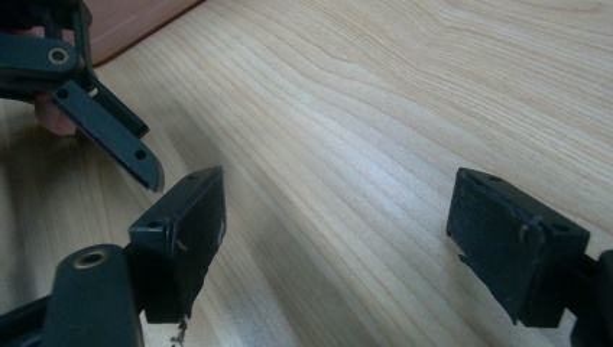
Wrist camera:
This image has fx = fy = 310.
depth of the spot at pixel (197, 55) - 19.3 centimetres
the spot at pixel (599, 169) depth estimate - 10.6 centimetres
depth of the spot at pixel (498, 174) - 11.3 centimetres
